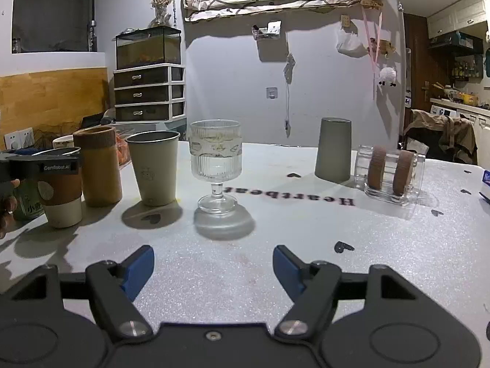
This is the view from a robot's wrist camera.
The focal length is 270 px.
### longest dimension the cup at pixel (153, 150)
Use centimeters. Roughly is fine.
It comes to about 12 centimetres.

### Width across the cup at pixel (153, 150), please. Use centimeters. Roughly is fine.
It's about 6 centimetres across.

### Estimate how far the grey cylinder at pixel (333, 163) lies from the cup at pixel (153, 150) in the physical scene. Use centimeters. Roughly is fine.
They're about 33 centimetres apart.

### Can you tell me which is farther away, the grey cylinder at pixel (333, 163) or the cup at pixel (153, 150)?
I'd go with the grey cylinder.

